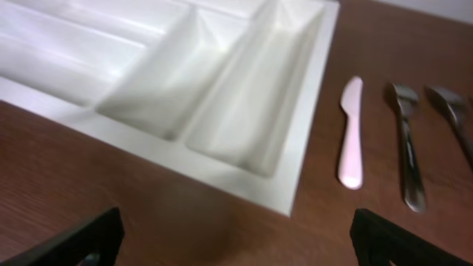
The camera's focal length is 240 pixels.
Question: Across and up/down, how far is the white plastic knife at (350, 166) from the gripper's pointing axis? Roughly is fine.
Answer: 11 cm right, 6 cm down

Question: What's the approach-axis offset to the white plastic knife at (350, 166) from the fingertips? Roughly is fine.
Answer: 13 cm

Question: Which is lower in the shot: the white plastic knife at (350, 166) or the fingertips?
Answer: the fingertips

